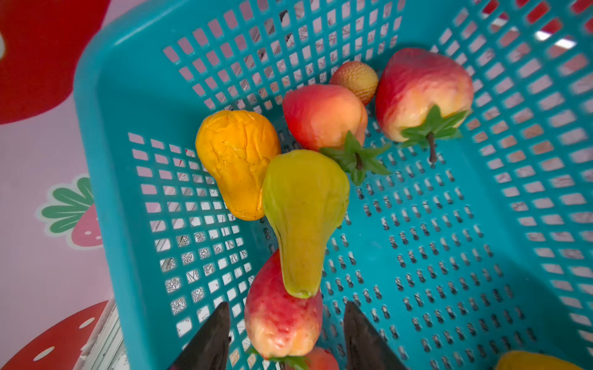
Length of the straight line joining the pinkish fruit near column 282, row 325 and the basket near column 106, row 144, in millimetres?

141 millimetres.

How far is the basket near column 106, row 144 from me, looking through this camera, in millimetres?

114 millimetres.

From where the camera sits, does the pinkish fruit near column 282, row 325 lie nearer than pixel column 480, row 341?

Yes.

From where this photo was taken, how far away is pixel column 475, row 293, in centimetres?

16.1 centimetres.

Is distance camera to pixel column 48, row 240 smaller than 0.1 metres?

No.

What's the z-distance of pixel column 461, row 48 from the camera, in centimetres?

14.5 centimetres.

